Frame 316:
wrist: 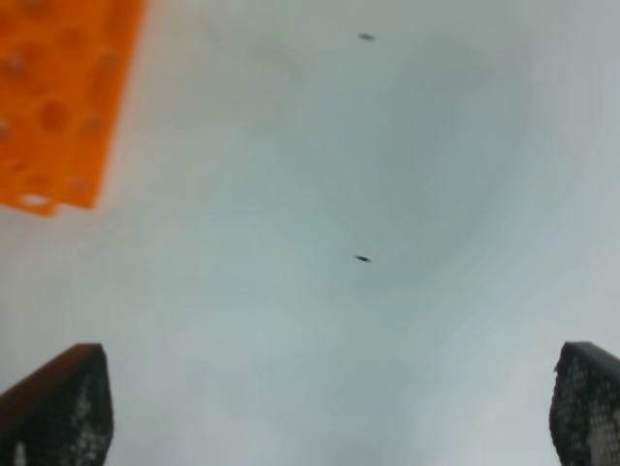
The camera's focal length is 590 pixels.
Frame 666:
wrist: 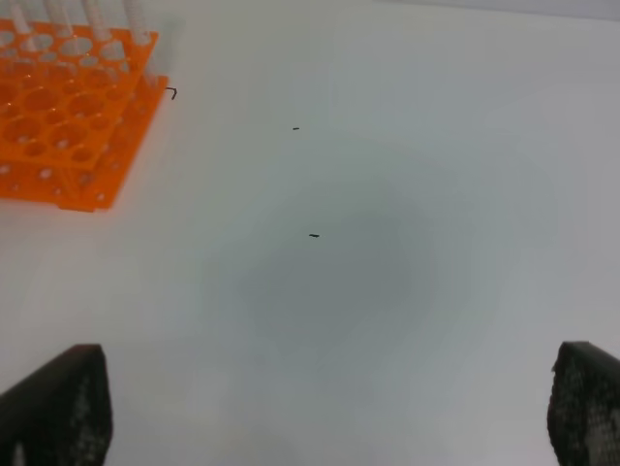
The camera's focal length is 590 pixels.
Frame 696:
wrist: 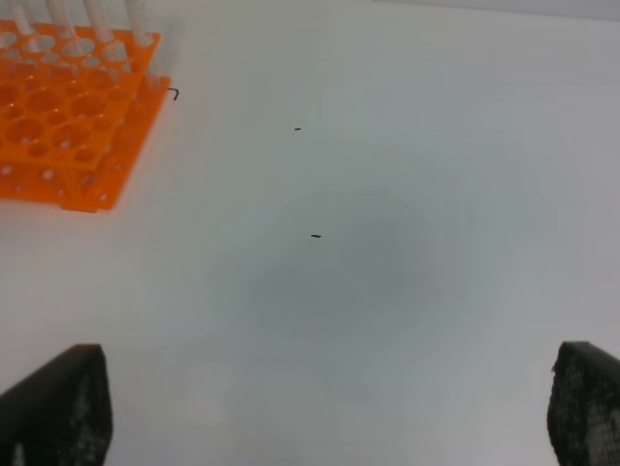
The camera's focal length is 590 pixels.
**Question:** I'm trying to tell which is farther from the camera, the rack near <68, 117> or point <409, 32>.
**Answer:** Point <409, 32> is farther.

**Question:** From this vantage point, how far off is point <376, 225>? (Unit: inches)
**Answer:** I'd say 18.9 inches.

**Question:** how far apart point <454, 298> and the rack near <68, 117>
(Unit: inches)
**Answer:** My estimate is 13.1 inches.

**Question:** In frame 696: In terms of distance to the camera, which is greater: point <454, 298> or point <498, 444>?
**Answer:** That's point <454, 298>.

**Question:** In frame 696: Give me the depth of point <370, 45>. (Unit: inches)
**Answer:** Its depth is about 25.1 inches.

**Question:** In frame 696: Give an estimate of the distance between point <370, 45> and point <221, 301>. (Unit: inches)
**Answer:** Straight line: 13.8 inches.

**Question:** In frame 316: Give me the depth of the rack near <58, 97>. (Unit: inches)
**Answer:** It's 11.3 inches away.

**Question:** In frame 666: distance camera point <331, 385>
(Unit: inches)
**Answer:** Looks like 15.4 inches.

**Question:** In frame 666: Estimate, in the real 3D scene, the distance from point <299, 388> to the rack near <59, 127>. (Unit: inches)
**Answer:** It's about 10.8 inches.

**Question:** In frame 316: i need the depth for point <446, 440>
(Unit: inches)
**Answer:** 13.6 inches or so.

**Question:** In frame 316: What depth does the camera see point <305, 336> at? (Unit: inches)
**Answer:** Roughly 13.6 inches.

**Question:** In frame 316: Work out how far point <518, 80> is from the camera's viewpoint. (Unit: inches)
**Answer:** Somewhere near 12.8 inches.

